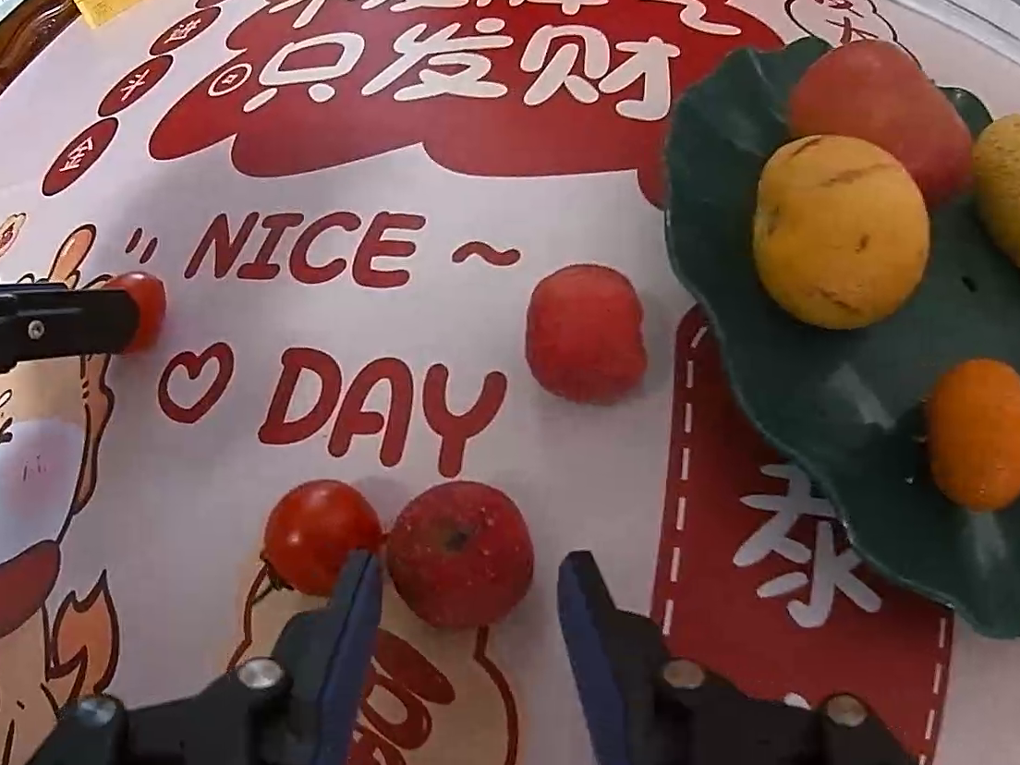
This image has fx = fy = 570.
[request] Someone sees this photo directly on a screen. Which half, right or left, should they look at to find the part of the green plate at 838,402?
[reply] right
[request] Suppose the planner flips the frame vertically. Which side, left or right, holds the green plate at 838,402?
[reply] right
